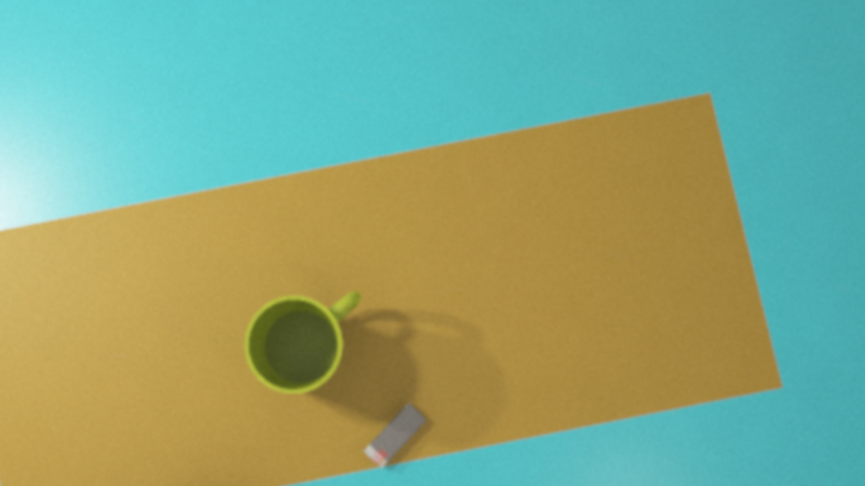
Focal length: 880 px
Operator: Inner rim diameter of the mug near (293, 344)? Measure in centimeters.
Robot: 7
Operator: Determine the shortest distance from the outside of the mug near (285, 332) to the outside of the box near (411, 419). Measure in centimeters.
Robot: 7
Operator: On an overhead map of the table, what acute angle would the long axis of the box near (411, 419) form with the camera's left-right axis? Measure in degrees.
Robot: 47
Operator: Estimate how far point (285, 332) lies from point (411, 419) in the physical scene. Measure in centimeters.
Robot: 13
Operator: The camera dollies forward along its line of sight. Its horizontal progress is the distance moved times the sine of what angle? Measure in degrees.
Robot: 9
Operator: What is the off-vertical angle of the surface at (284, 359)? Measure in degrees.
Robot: 90
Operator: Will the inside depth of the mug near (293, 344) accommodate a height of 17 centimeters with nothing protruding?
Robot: no
